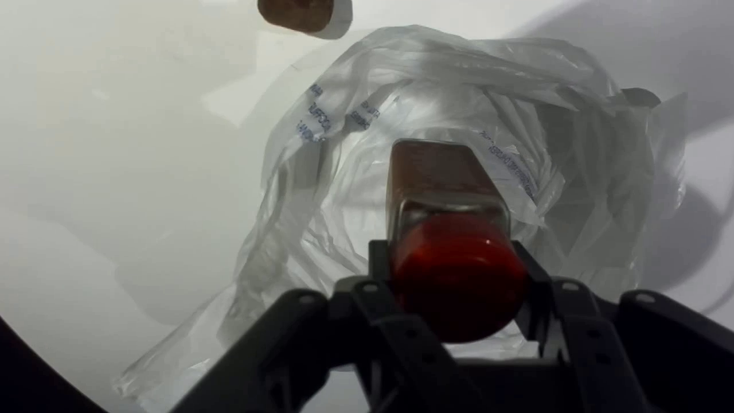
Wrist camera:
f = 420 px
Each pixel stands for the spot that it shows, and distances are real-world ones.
The spot at (x=38, y=177) lies at a distance from the spot at (x=366, y=318) of about 0.411 m.
By my estimate, the spot at (x=545, y=149) is 0.327 m from the camera.
From where the picture was taken, the spot at (x=363, y=172) is about 0.348 m away.
The distance between the lens and the spot at (x=414, y=16) is 0.299 m.
The actual distance between the spot at (x=408, y=20) and the spot at (x=363, y=172) is close to 0.119 m.
The real-world distance between the spot at (x=414, y=16) and the spot at (x=545, y=149) is approximately 0.142 m.
From where the picture was taken, the spot at (x=313, y=250) is about 0.361 m away.
